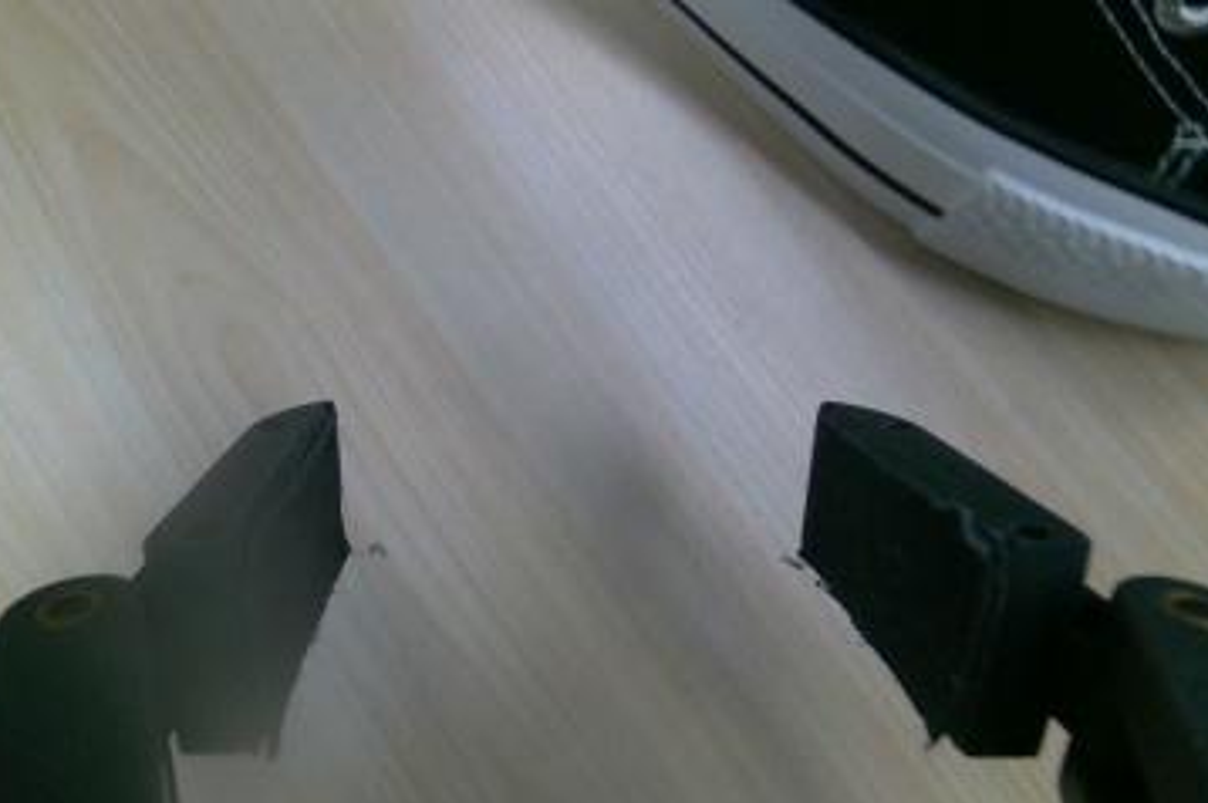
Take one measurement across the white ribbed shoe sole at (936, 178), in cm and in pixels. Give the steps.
Physical size ~ 2.2 cm
Edges: (910, 228), (969, 118)
Apparent size = sqrt((969 - 910)**2 + (228 - 118)**2) = 125 px
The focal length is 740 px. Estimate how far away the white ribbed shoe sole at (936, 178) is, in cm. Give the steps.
Distance from the camera = focal length * physical size / apparent size = 740 * 2.2 / 125 = 13.0 cm
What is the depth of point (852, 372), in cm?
14.6
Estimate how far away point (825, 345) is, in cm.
14.7
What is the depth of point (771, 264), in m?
0.148
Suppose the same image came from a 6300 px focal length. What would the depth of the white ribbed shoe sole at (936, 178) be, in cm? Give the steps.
Distance from the camera = focal length * physical size / apparent size = 6300 * 2.2 / 125 = 110.9 cm
